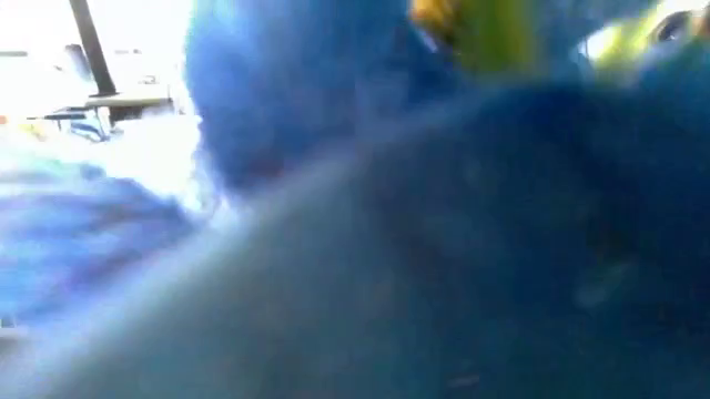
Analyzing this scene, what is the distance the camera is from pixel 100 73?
0.92m

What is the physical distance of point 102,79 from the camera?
3.025 feet

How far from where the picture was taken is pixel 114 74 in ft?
3.12
